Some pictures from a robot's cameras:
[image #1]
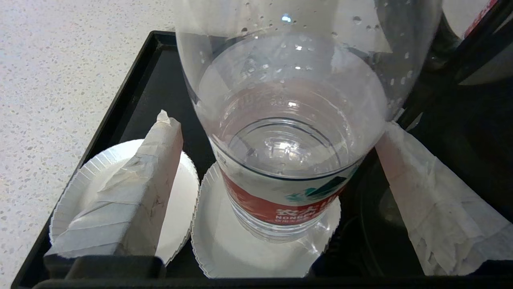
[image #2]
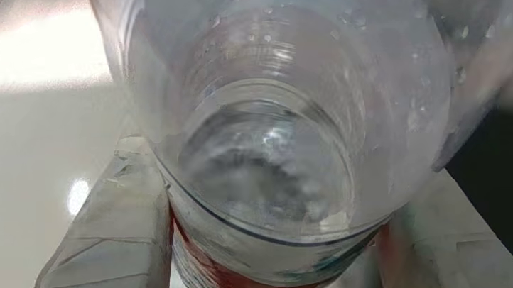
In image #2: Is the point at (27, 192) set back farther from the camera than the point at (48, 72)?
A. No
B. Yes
A
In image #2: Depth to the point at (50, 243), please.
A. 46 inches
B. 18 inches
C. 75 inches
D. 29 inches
B
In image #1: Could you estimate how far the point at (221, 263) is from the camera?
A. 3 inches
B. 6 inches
B
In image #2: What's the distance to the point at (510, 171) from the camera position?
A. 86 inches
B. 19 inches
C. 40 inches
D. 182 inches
B
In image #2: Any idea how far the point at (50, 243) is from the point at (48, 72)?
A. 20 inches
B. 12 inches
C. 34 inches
B
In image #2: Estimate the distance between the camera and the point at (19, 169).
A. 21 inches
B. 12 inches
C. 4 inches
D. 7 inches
A
